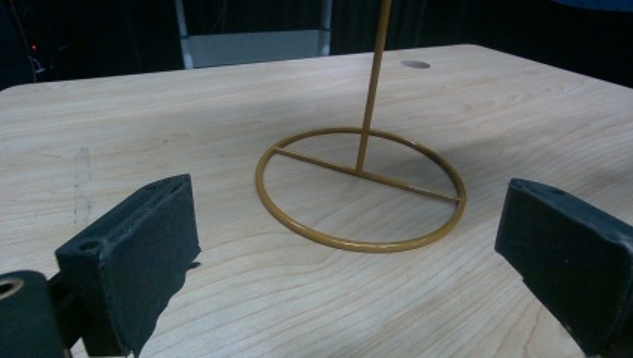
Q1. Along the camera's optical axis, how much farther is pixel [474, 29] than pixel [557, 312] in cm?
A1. 137.2 cm

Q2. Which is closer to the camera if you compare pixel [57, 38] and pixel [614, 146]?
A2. pixel [614, 146]

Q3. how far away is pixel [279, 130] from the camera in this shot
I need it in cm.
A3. 31.4 cm

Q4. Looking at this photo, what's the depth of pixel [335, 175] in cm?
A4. 25.4 cm

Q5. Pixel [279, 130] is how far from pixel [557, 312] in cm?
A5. 26.8 cm

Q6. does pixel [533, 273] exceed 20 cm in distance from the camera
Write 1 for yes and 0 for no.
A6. 0

